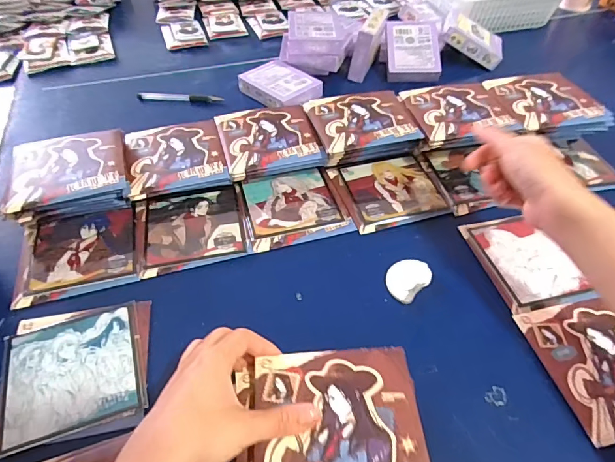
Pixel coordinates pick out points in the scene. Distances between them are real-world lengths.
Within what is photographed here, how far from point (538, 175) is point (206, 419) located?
12.40 inches

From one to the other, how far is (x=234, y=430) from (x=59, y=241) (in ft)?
1.054

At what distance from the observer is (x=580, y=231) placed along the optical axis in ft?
1.090

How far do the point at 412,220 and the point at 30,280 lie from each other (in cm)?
40.8

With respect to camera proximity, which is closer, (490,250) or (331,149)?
(490,250)

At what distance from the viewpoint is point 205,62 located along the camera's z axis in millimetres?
777

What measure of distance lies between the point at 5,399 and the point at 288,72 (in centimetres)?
56.4

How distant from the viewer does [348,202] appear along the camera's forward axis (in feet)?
1.685

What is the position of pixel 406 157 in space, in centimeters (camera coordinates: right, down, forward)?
(13.1, -9.7, 57.0)

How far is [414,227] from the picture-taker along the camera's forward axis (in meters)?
0.489

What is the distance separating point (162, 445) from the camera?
0.808 ft

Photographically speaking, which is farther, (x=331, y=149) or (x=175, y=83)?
(x=175, y=83)

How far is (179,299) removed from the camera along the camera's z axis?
42.2cm

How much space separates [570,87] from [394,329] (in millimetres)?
451

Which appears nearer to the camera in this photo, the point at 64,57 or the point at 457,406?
the point at 457,406

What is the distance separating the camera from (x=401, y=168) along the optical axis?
21.70 inches

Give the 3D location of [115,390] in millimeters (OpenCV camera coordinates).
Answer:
(-159, 132, 356)

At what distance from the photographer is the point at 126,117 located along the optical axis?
2.154 ft

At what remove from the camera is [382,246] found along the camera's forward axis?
0.470 meters

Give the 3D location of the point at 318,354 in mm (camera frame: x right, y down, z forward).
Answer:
(9, 98, 342)

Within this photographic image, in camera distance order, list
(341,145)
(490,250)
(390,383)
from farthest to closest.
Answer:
(341,145)
(490,250)
(390,383)

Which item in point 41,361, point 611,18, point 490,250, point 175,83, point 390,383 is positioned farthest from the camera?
point 611,18

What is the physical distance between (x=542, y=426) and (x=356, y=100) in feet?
1.385
